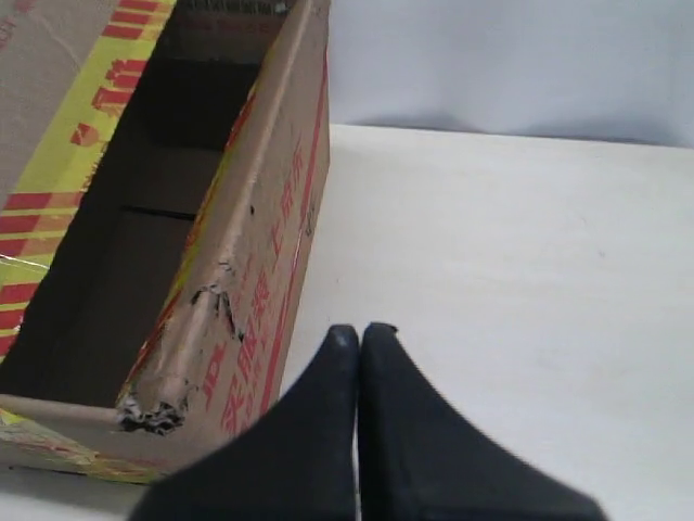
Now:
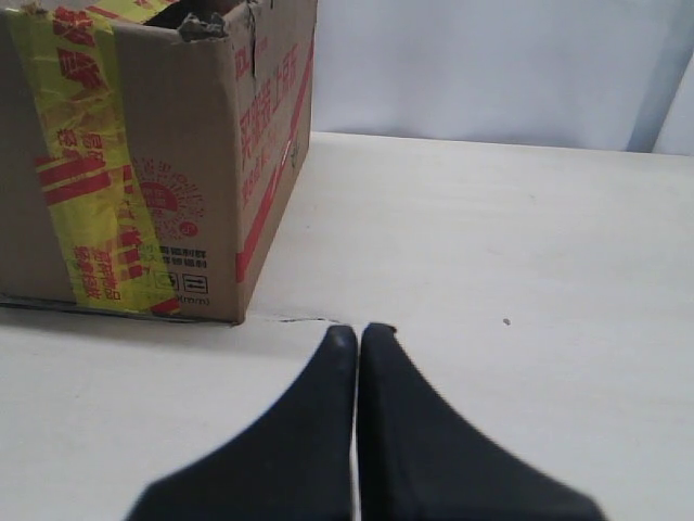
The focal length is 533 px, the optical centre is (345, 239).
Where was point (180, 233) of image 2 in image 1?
hidden
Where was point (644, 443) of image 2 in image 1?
out of view
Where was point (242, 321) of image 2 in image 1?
hidden
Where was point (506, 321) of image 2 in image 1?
hidden
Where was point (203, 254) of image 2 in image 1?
hidden
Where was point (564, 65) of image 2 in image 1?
[672, 52]
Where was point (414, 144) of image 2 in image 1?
[460, 146]
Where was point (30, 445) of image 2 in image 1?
out of view
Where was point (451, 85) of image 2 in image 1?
[513, 73]
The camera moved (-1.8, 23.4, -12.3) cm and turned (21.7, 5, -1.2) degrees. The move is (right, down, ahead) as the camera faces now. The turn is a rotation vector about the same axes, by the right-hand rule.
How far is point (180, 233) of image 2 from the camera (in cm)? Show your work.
Same point in image 1: hidden, so can't triangulate
Depth ≈ 34.7 cm
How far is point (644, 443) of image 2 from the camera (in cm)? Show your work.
Same point in image 1: out of view, so can't triangulate
Depth ≈ 32.5 cm
